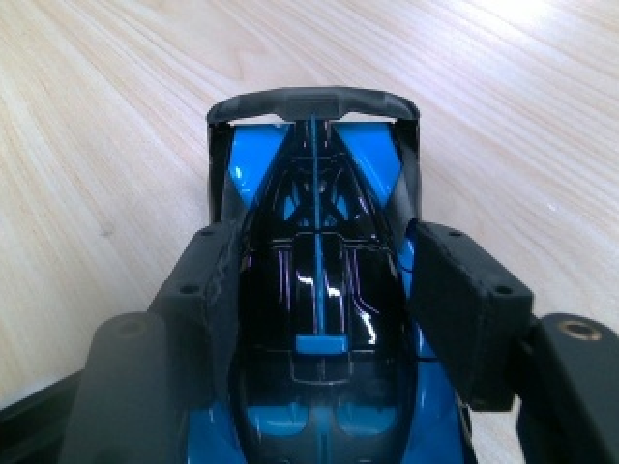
> Is the light wood table seen at (16, 145) or the spot at (254, 348) the nearer one?
the spot at (254, 348)
> Checking: how far is the spot at (465, 366) from my camera right now in meters?
0.075 m
> How far does the spot at (22, 318) lie from the point of view of this shot in meters?
0.130 m
> From where the camera stands, is the spot at (134, 333) or the spot at (256, 393) closer?
the spot at (134, 333)
> Along the viewing direction, how far away is the spot at (223, 372) in meters?
0.076 m
> the camera and the spot at (310, 416) less than 0.04 m apart? (yes/no)
no
> Estimate the real-world distance between the spot at (310, 416) and the light wood table seen at (16, 145). I need it in meters.
0.166 m
